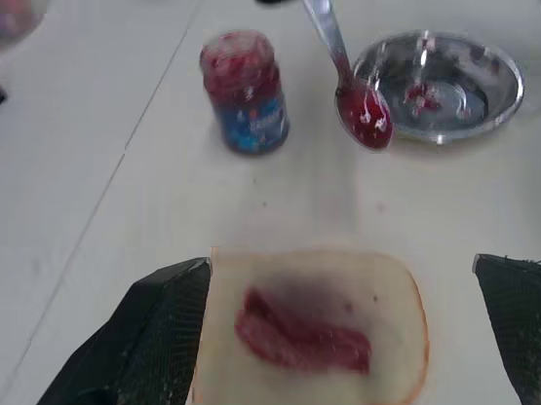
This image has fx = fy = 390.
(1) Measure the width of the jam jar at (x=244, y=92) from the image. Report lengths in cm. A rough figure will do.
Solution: 5
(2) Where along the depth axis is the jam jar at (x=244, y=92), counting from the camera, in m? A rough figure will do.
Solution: 0.27
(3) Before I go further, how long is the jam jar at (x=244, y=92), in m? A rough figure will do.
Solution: 0.09
